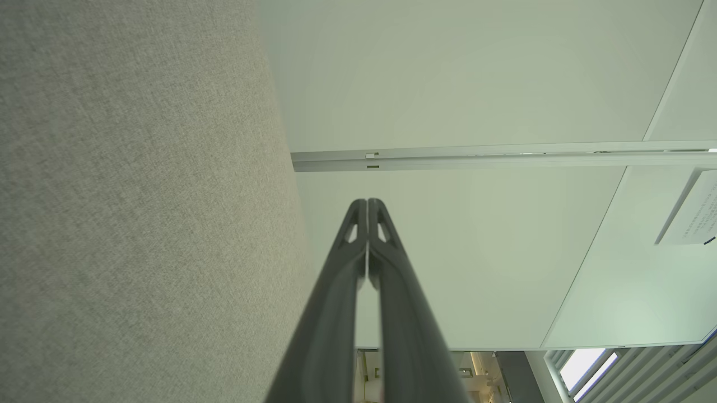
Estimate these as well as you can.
How far into the scene is the point at <139, 26>, counting from the camera, in mm? Return JSON.
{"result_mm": 158}
closer one? the point at <254, 363> / the point at <132, 64>
Return JSON.
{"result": "point at <132, 64>"}
Has the point at <566, 99> got more than 2000 millimetres of space between it and the camera? Return JSON.
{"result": false}
The point at <468, 317> and the point at <349, 109>: which one is nearer to the camera? Return JSON.
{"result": "point at <349, 109>"}
Is the separation between the point at <554, 277> and the camera under 440 millimetres? Return JSON.
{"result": false}
Estimate the true distance between the point at <468, 317> and the point at <554, 277>. In mm, please. Return JSON.
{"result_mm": 355}
